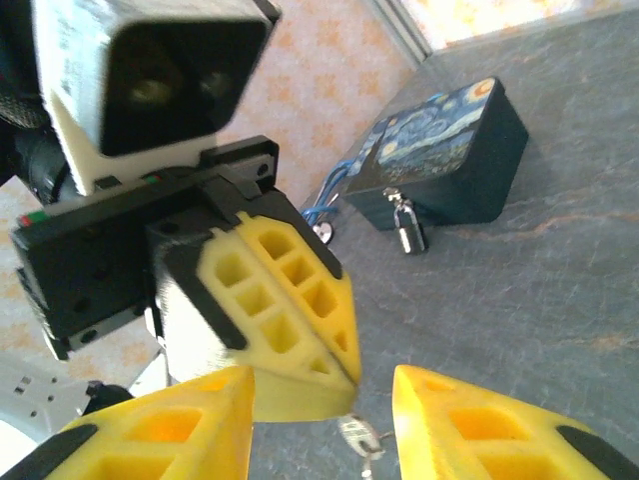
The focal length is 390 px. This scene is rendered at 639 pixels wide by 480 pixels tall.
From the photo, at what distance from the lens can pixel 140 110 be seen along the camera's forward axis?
0.093 metres

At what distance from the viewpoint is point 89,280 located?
0.398ft

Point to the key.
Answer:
(358, 437)

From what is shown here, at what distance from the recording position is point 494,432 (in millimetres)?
72

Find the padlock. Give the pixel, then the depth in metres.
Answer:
(405, 230), 0.412 metres

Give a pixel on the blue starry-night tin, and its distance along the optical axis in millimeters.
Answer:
(449, 150), 355 millimeters

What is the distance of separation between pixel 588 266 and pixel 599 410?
0.334 feet

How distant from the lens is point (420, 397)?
0.241 ft

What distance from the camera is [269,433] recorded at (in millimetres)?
407

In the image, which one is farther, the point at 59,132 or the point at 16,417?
the point at 16,417

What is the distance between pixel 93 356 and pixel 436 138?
0.723 meters

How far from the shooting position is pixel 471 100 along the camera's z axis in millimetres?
381

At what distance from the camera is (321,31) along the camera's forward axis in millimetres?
726

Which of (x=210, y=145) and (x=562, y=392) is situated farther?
(x=562, y=392)

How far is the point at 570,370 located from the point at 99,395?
1.536ft

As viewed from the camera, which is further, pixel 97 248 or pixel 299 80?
pixel 299 80

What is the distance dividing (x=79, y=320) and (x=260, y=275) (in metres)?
0.066

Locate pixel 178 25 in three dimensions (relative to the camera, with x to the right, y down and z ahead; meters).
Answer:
(-0.030, -0.043, 0.080)

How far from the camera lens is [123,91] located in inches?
3.35

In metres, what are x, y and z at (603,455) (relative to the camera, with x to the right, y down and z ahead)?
(0.041, 0.032, 0.057)
